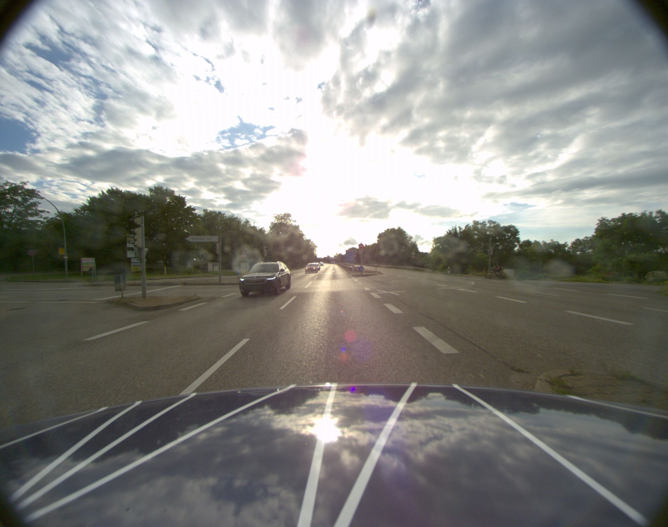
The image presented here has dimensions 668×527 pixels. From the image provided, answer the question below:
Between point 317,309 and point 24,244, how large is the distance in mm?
47402

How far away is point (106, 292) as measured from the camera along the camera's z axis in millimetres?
15023

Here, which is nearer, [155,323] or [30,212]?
[155,323]

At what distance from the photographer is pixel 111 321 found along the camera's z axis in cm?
744

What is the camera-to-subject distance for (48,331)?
6.49 meters

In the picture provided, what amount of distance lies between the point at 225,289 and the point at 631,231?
66.6m

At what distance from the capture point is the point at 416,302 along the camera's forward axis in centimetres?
912

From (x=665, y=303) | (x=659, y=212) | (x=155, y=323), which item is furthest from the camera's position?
(x=659, y=212)

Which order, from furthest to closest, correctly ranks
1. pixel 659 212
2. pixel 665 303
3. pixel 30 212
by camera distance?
pixel 659 212, pixel 30 212, pixel 665 303

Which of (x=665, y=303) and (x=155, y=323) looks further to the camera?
(x=665, y=303)

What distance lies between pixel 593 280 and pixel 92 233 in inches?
2160

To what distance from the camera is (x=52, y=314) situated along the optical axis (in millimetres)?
8692

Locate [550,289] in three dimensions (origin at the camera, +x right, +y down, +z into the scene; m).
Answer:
(13.62, 1.51, 14.85)

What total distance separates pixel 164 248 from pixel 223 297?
93.2 ft

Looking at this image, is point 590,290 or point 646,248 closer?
point 590,290

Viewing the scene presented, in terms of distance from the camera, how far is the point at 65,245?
89.2 feet

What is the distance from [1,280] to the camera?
2365 cm

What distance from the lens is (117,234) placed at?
28.5 metres

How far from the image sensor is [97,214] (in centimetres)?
2799

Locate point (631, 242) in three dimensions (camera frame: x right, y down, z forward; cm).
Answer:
(5352, -431, 4237)

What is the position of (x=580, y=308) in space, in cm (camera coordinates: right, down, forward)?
(886, 151, 847)

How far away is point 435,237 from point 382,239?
37.8m

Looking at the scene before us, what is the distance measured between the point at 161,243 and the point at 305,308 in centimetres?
4261
